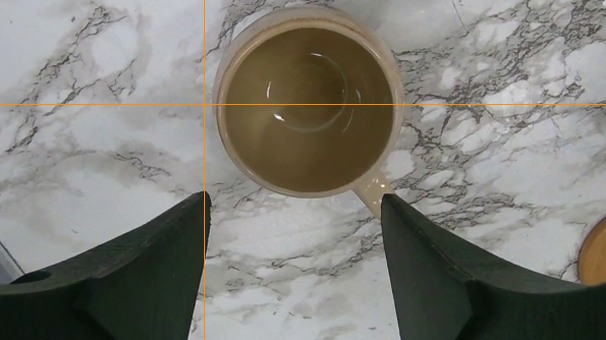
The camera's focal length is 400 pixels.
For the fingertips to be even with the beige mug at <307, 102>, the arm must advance 11 cm.
